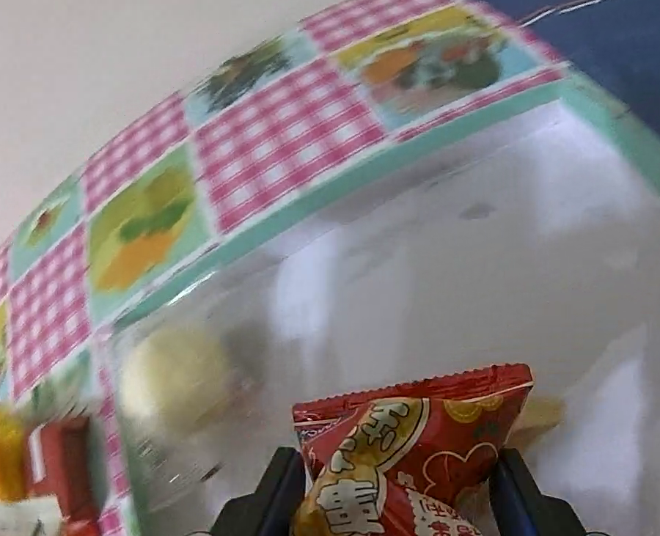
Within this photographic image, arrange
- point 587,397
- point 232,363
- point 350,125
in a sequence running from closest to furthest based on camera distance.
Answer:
point 587,397
point 232,363
point 350,125

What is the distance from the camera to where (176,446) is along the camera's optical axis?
18.3 centimetres

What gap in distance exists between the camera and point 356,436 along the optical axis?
0.323ft

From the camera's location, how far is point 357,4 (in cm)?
36.9

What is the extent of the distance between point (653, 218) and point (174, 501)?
270 millimetres

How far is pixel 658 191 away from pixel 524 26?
0.187m

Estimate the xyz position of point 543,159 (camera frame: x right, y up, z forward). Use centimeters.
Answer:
(11.0, 6.1, 21.7)

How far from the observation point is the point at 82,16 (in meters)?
0.317

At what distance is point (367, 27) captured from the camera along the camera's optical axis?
1.114 ft

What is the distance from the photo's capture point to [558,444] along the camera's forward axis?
0.150m

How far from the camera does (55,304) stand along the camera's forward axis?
1.077 feet

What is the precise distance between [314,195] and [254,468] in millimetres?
139

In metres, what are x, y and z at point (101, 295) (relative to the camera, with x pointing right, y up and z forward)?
(-0.171, -0.014, 0.306)

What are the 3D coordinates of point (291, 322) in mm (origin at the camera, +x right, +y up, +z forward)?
(-20, -27, 227)

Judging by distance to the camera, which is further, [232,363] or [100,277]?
[100,277]

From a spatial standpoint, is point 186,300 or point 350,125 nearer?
point 186,300

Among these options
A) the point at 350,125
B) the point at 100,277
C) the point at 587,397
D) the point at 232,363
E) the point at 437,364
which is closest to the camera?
the point at 587,397

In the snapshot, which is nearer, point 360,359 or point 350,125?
point 360,359

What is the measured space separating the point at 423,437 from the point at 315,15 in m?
0.401

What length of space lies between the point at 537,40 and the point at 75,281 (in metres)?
0.393

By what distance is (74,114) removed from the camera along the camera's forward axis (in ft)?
1.232

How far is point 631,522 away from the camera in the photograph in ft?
0.400

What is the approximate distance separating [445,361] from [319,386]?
0.059m
